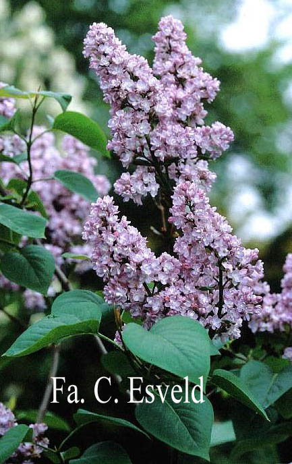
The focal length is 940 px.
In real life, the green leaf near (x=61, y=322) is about 100 millimeters long.
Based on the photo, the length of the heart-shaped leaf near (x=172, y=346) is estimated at 75 millimeters.
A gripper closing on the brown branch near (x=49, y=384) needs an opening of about 7 millimeters.
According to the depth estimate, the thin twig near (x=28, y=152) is 1156 millimeters from the camera.
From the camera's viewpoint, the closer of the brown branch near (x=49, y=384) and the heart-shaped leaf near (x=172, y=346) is the heart-shaped leaf.
